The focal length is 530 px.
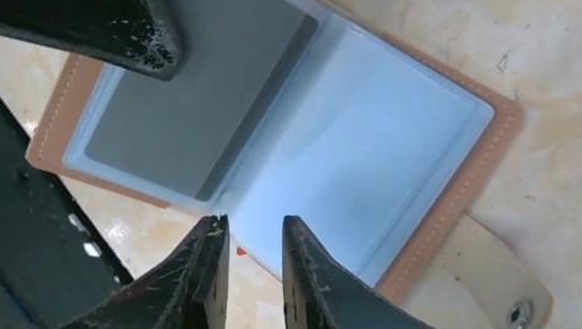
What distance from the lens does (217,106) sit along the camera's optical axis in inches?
7.71

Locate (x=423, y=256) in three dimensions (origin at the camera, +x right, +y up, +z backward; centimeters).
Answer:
(4.8, -3.4, -19.5)

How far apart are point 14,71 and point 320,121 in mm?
179

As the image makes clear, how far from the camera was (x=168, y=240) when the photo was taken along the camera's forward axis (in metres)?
0.24

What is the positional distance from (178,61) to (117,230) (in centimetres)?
11.2

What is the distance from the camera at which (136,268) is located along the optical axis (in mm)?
248

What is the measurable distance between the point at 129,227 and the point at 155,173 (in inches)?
2.29

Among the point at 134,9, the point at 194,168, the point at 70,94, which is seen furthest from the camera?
the point at 194,168

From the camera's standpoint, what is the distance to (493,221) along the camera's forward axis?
0.19m

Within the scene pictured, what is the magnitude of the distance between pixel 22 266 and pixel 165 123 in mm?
141

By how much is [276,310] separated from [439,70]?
0.378ft

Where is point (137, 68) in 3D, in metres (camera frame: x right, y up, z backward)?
(-0.050, 0.031, -0.168)

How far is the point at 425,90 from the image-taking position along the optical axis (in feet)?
0.62

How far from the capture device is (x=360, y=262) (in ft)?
0.65

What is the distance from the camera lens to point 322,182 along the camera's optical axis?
0.20 meters

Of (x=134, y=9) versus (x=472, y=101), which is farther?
(x=472, y=101)

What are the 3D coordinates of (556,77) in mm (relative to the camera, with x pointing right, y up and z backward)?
(88, 29, -177)

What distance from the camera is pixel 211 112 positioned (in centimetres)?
19.6

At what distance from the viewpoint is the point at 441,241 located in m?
0.19

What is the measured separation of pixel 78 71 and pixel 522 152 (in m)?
0.15

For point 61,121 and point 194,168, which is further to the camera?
point 194,168

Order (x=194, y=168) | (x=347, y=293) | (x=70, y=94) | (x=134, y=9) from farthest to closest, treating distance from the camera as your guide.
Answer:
(x=194, y=168) → (x=70, y=94) → (x=134, y=9) → (x=347, y=293)

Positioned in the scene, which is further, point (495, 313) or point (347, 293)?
point (495, 313)
